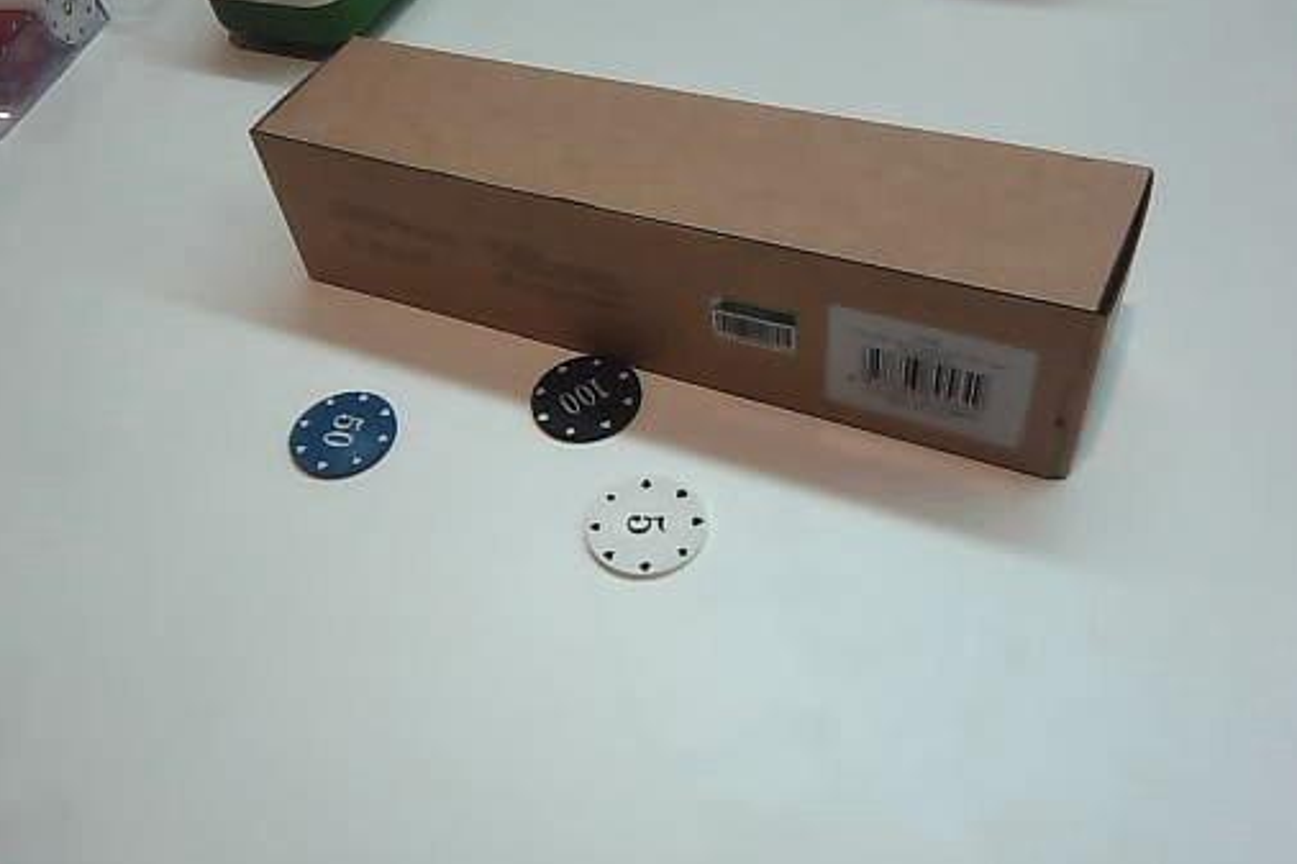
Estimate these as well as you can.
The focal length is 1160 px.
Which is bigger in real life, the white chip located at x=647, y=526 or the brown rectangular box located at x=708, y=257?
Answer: brown rectangular box
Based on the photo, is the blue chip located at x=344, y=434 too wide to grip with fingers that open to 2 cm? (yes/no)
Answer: yes
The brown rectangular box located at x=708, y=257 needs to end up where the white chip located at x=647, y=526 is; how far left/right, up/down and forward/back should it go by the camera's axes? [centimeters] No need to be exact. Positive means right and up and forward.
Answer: -2, -8, 1
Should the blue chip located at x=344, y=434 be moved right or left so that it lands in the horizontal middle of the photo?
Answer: right
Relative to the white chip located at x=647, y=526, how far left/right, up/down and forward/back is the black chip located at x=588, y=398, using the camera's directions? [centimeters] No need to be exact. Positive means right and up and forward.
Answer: -2, 4, 4
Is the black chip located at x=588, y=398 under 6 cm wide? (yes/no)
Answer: yes
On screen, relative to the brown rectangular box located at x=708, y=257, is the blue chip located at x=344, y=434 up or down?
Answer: down
